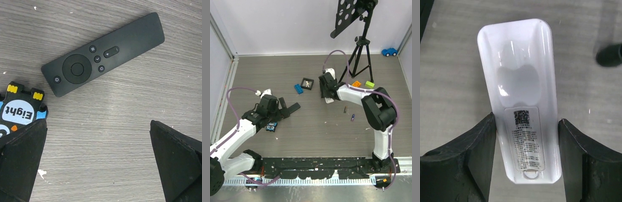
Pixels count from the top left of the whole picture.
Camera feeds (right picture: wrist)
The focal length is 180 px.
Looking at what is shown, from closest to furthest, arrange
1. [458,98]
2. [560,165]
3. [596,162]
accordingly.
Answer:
[596,162], [560,165], [458,98]

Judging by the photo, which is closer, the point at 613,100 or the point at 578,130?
the point at 578,130

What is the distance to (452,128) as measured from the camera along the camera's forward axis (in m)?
0.169

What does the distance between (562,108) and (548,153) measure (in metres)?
0.045

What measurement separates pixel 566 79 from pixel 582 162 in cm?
9.4

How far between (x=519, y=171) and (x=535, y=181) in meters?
0.015

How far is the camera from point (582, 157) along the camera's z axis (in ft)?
0.263

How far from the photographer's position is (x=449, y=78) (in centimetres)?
16.2

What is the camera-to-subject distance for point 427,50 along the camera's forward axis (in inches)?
6.25

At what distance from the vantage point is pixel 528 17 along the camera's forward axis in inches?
6.02

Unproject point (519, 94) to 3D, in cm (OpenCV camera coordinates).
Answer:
(-0.1, -0.5, 13.0)

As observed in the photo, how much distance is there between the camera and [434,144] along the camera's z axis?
171 mm

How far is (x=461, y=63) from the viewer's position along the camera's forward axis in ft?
0.525

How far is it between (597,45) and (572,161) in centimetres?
10.7

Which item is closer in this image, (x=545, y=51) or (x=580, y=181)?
(x=580, y=181)

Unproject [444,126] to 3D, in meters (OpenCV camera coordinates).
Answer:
(-0.069, 0.023, 0.169)

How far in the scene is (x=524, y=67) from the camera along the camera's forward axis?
125 mm
